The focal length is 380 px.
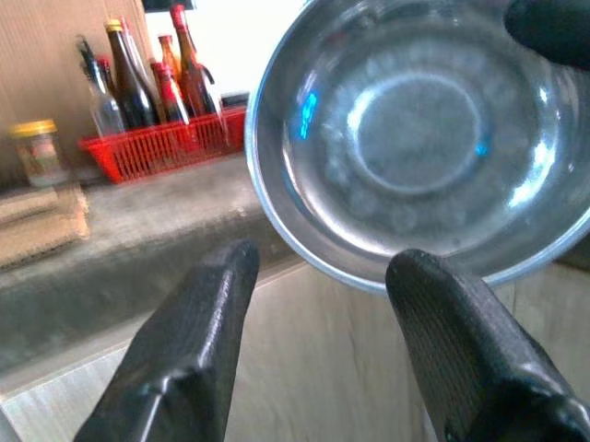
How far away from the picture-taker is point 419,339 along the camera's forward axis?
0.266ft

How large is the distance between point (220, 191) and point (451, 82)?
1.239 ft

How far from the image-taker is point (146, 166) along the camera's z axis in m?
0.69

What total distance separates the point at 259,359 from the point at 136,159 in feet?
1.38

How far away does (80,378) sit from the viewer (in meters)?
0.37

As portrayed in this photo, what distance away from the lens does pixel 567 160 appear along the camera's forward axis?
0.15m

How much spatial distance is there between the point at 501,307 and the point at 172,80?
0.74m

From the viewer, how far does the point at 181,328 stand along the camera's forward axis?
0.203 feet

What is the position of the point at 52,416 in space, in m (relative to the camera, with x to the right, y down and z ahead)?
(-0.238, 0.193, 0.363)

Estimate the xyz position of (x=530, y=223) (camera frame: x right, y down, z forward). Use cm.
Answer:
(9.9, 0.2, 15.7)

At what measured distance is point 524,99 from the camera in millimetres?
165

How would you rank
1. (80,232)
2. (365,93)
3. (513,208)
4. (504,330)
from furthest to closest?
(80,232)
(365,93)
(513,208)
(504,330)

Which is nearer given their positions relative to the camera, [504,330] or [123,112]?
[504,330]

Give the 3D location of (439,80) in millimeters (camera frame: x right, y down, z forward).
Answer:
(69, -67, 180)

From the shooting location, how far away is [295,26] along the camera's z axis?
178 millimetres

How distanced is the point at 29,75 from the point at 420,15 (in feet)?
2.75

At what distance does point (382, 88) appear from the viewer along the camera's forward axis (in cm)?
19.1

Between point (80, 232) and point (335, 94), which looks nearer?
point (335, 94)

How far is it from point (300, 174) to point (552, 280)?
1.156ft

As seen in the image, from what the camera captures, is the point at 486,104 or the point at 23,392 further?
the point at 23,392

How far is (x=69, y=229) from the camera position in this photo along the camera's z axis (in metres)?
0.42

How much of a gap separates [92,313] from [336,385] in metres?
0.37

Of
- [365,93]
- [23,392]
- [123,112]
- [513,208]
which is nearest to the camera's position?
[513,208]
